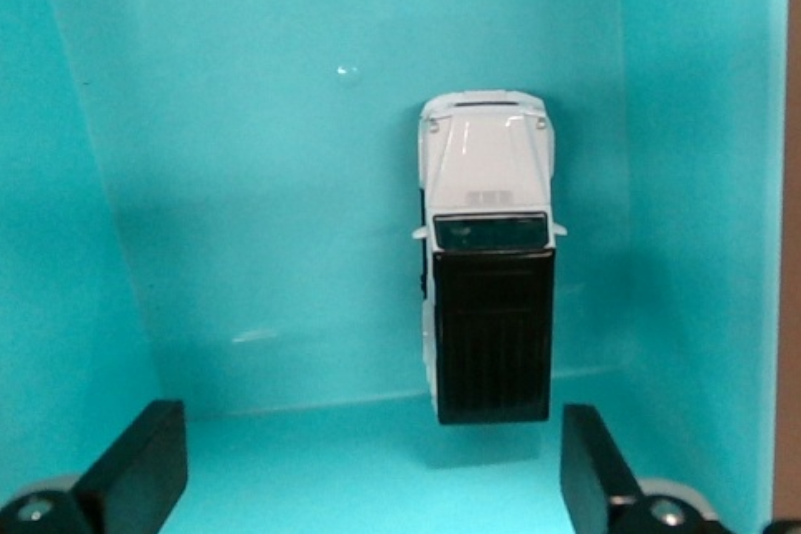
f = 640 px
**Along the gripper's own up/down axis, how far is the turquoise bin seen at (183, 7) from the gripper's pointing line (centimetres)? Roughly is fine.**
up by 12

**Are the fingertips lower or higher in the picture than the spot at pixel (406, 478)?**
Higher

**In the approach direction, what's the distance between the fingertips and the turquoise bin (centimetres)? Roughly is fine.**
10

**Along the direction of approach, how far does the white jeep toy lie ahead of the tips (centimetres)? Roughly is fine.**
7

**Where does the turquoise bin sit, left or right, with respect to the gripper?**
left

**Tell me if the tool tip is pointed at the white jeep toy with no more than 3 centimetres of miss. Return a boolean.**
False

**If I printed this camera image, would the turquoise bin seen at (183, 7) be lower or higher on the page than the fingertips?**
Higher

